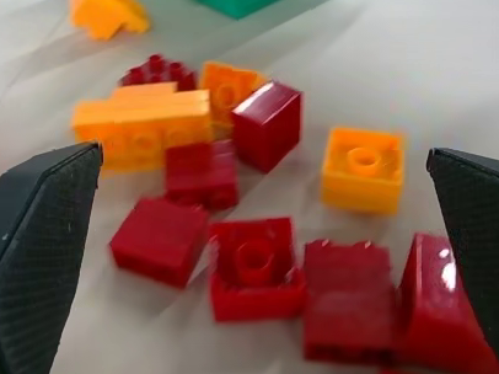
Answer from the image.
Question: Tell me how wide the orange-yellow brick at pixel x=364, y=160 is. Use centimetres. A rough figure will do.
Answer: 3 centimeters

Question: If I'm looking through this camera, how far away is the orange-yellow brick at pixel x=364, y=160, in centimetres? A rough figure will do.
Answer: 23 centimeters

